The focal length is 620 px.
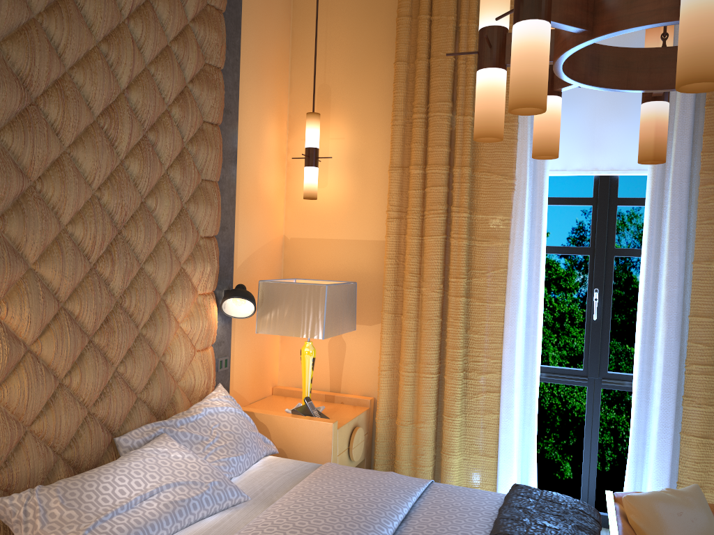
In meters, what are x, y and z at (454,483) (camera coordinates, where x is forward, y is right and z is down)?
(3.58, 0.56, 1.17)

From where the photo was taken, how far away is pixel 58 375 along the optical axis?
2342 millimetres

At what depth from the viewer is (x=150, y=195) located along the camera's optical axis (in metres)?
2.78

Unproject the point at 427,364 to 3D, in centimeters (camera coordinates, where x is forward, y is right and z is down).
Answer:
(360, 41, 49)

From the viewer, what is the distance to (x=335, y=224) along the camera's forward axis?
4.03 m

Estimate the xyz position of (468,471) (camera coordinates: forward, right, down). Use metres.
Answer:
(3.63, 0.66, 1.12)

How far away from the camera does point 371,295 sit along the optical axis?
156 inches

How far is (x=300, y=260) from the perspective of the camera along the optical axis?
13.5 feet

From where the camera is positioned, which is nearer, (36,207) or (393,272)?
(36,207)

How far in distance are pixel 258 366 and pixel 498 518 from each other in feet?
6.49

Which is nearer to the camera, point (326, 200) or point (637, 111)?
point (637, 111)

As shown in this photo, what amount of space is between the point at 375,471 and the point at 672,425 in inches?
62.6

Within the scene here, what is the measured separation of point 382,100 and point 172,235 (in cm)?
170

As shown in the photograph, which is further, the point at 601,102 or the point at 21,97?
the point at 601,102

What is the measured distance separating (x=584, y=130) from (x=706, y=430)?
1801mm

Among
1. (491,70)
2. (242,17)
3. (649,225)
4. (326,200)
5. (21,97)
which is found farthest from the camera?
(326,200)

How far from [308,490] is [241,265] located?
1.54m

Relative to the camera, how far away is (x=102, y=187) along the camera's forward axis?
8.20ft

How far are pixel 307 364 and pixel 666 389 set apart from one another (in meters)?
1.94

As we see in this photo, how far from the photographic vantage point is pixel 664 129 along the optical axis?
2056mm

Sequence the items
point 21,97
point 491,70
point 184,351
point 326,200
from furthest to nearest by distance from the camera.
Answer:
1. point 326,200
2. point 184,351
3. point 21,97
4. point 491,70

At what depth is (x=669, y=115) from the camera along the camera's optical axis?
326 cm

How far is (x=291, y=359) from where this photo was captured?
4.17 metres
